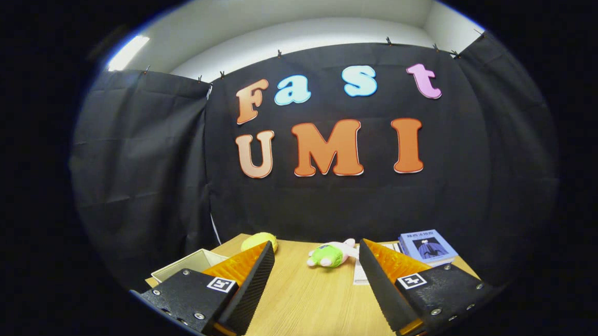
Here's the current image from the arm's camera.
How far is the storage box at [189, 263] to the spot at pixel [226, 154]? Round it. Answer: Around 91 cm.
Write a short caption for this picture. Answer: A gripper faces a tabletop of small objects beneath a "Fast UMI" letter display.
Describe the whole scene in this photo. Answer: A gripper with black and orange jaws reaches over a wooden table that holds a green and white soft toy, a yellow rounded object, an open box and a blue book-like item. Behind the table hangs a black curtain with large colourful letters spelling "Fast UMI". The view is a wide fisheye circle with dark edges.
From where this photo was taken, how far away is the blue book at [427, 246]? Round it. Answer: Around 40 cm.
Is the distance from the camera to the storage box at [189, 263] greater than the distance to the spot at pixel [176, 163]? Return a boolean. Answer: False
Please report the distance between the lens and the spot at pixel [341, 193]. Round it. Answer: Around 83 cm.
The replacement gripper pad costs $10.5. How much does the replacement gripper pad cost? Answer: The replacement gripper pad costs $10.5.
